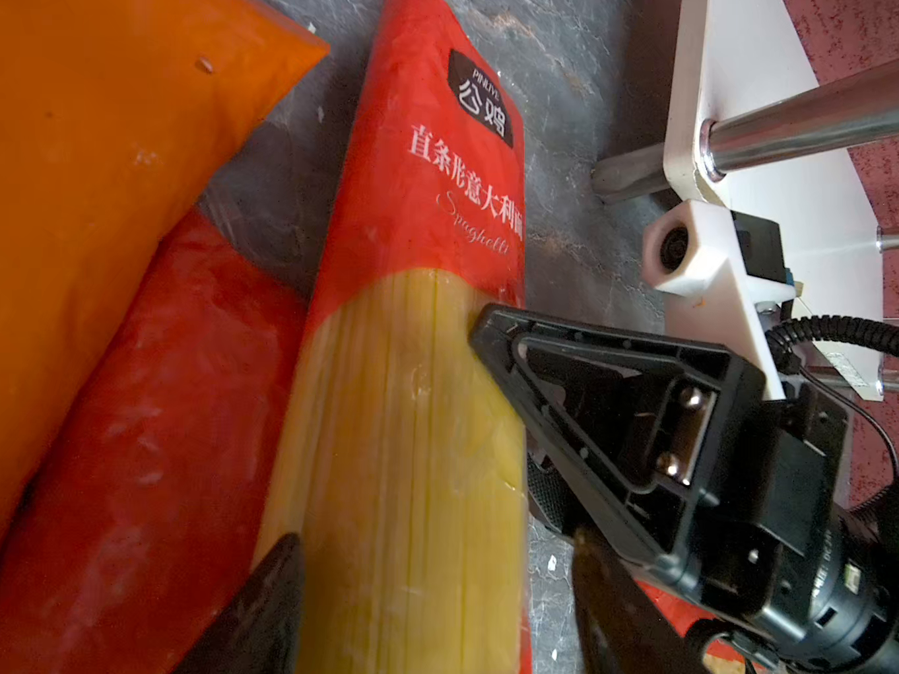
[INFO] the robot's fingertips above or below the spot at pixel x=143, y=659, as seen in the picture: above
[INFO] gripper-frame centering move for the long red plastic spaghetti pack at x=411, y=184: left by 0.6 centimeters and up by 5.7 centimeters
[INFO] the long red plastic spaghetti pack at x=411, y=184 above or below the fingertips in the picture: above
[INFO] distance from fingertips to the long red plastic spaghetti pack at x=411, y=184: 9.2 centimeters
